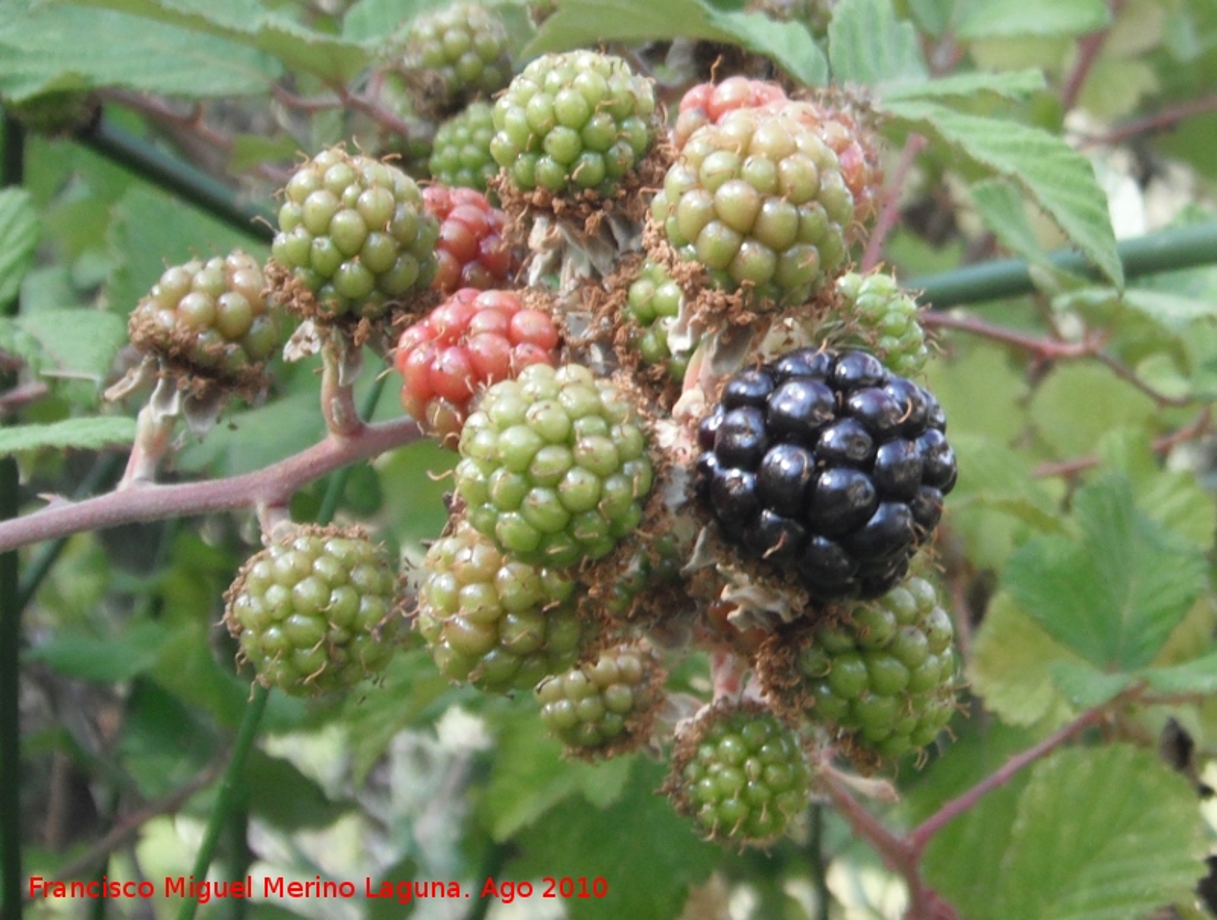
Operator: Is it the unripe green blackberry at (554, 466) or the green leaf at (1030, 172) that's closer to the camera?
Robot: the unripe green blackberry
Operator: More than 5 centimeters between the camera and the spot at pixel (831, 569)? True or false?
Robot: true
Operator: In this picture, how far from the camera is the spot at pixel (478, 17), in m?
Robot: roughly 0.148 meters
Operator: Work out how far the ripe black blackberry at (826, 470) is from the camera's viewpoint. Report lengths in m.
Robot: roughly 0.111 meters
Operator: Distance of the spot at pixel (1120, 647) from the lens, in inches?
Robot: roughly 6.9 inches
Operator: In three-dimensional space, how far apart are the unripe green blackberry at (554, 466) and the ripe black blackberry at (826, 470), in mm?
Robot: roughly 18 millimeters
